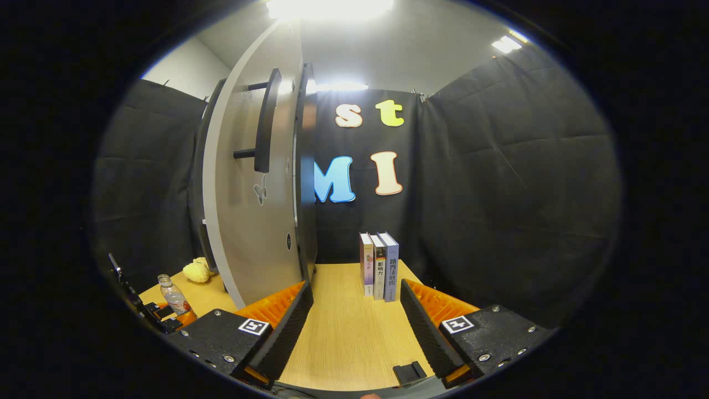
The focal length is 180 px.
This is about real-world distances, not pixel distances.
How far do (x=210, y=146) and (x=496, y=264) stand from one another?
91.2 centimetres

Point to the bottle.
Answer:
(173, 296)

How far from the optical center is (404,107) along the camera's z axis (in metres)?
1.093

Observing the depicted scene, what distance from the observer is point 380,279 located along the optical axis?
0.538 m

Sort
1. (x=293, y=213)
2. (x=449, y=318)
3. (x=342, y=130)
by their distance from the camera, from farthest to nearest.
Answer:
(x=342, y=130) → (x=293, y=213) → (x=449, y=318)

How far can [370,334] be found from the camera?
36.1 cm

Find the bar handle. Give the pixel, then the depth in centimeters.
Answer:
[266,127], 14.2 centimeters

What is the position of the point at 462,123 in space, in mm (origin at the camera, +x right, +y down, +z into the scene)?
(578, -490, 733)

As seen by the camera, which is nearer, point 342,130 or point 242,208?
point 242,208

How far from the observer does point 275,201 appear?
0.293 metres

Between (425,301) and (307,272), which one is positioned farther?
(307,272)

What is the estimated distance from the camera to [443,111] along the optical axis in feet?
2.786

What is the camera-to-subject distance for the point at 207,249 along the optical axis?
432 mm

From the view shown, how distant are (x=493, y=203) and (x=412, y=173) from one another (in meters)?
0.545

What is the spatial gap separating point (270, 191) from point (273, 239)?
0.295 feet

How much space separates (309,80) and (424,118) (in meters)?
0.867

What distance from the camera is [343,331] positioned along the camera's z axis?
38.2 cm

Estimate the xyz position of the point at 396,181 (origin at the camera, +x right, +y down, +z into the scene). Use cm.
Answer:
(25.0, -15.1, 103.4)

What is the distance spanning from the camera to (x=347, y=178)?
1020mm
